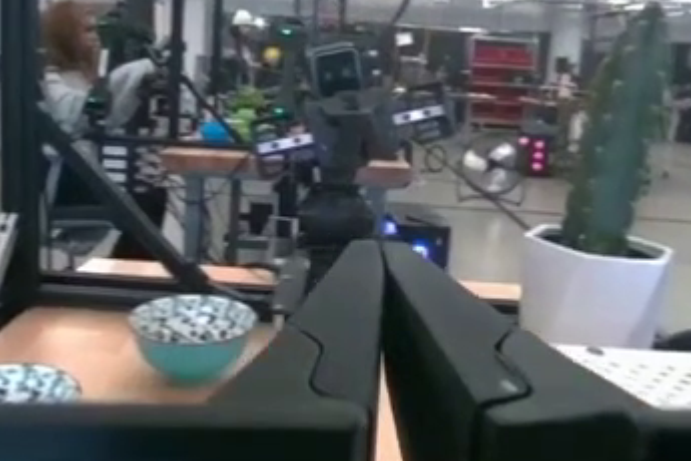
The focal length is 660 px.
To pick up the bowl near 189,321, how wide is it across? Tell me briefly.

105 mm wide.

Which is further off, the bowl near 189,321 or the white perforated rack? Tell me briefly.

Looks like the bowl.

